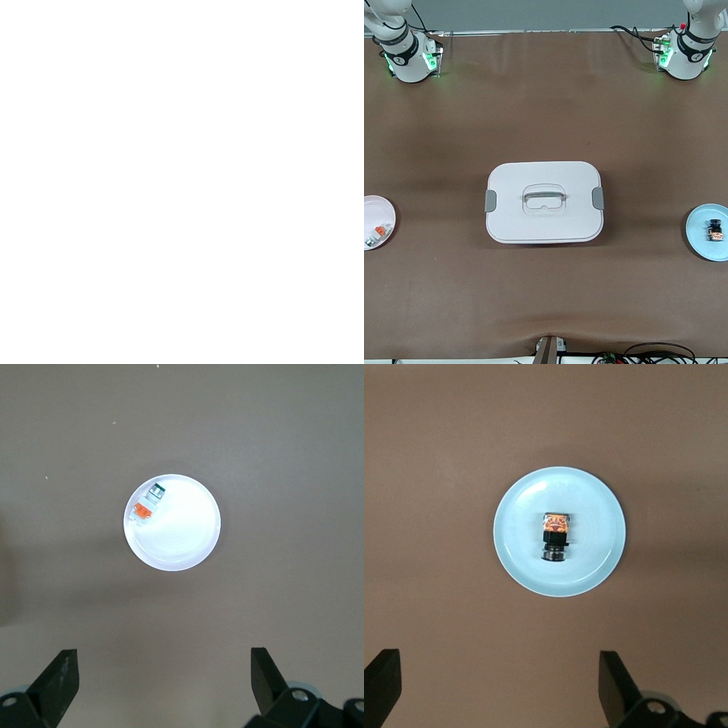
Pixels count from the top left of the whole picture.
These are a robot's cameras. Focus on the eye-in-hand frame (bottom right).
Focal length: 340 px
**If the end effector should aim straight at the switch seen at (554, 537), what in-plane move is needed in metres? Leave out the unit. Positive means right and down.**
0.056, -0.041

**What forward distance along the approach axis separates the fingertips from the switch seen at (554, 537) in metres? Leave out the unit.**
0.306

